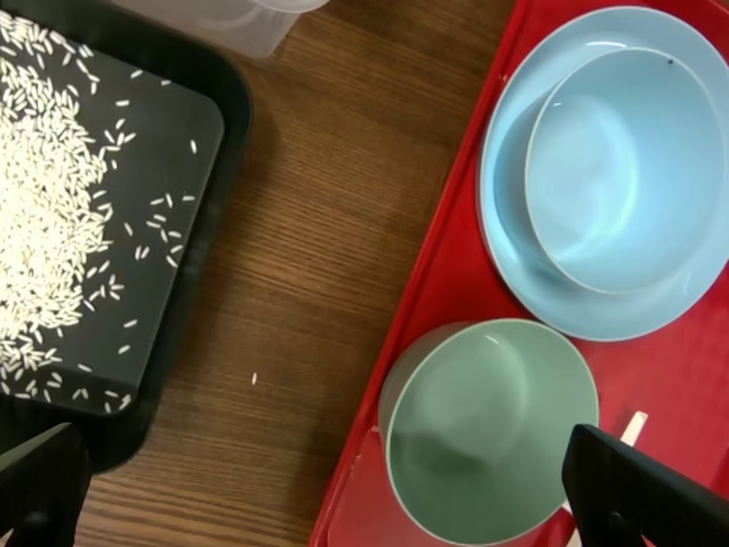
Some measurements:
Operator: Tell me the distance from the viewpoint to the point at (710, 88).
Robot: I'd estimate 302 millimeters.
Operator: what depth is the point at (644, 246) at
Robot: Maybe 300 millimeters.
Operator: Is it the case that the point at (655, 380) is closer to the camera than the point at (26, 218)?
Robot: Nope
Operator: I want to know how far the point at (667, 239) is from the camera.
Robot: Looks like 298 millimeters.
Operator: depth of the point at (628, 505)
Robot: Roughly 79 millimeters from the viewpoint.
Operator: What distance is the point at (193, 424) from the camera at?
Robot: Roughly 250 millimeters from the viewpoint.
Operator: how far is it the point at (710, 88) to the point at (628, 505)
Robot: Approximately 311 millimeters.
